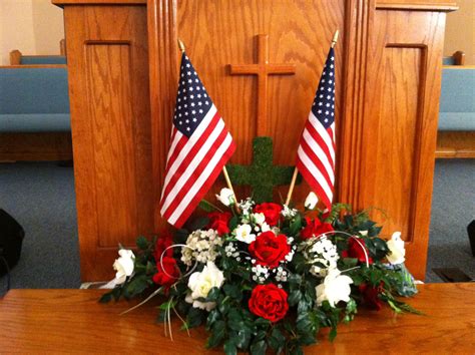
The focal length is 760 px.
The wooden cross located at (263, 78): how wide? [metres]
Approximately 0.15 metres.
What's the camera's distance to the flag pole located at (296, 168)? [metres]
Approximately 1.80 metres.
